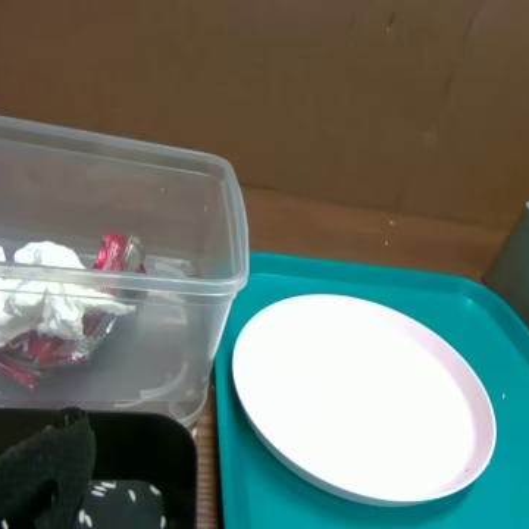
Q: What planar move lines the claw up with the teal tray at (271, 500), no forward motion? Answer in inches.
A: Left by 1.1in and down by 6.1in.
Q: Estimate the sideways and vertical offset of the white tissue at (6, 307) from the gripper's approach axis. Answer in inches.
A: Left by 5.7in and down by 1.6in.
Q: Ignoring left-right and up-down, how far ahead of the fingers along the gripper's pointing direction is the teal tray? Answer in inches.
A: 4.1in.
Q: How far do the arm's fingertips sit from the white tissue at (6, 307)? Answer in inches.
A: 7.5in.
